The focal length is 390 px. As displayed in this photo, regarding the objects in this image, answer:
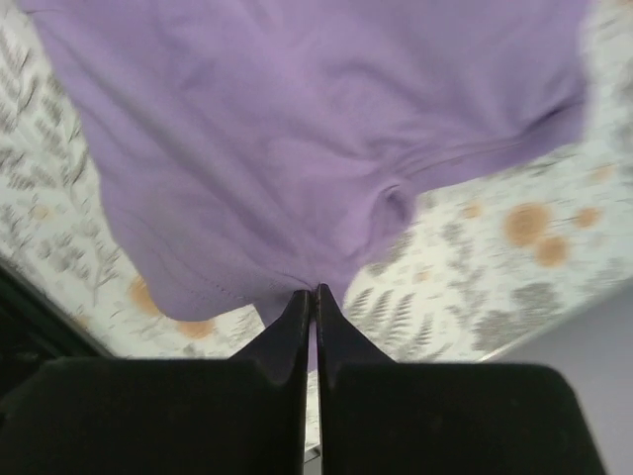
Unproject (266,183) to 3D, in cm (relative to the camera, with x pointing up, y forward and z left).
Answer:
(3.9, 26.3, 3.4)

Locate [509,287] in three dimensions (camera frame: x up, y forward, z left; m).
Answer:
(-0.041, 0.345, -0.172)

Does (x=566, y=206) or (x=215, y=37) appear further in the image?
(x=566, y=206)

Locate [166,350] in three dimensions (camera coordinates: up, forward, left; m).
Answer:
(-0.092, 0.326, 0.127)

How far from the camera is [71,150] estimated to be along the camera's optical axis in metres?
0.25

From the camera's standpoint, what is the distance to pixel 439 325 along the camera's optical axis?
0.35 meters

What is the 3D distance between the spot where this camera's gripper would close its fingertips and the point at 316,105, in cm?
15.1

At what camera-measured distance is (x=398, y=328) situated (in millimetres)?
347

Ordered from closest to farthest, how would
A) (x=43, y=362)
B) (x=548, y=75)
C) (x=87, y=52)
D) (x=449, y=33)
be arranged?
(x=87, y=52) < (x=449, y=33) < (x=548, y=75) < (x=43, y=362)

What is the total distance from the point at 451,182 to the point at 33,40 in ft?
0.93

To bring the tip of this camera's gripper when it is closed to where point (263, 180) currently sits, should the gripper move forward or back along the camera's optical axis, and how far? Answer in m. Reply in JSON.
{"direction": "forward", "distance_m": 0.113}

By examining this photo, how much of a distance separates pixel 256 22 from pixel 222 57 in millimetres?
30

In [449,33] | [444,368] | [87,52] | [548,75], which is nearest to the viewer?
[444,368]

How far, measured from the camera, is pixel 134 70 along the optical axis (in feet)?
0.76

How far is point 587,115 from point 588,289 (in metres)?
0.17

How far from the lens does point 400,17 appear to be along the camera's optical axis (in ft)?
0.79

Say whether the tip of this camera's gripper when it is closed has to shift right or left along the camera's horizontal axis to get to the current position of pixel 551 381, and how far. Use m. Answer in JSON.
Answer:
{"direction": "right", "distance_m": 0.022}

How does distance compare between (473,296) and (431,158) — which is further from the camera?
(473,296)

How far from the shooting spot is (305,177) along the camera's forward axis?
0.27 m

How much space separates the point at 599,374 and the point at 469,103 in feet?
0.89

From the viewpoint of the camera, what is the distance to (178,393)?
1.27 inches

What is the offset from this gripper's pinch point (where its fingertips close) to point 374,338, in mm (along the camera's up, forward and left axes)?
(-68, 200, -53)

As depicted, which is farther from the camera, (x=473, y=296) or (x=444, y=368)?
(x=473, y=296)

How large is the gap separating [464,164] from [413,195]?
0.04 metres

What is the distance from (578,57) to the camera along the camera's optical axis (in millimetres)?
269

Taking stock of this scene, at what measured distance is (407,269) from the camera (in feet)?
1.06

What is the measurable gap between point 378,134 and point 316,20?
0.08m
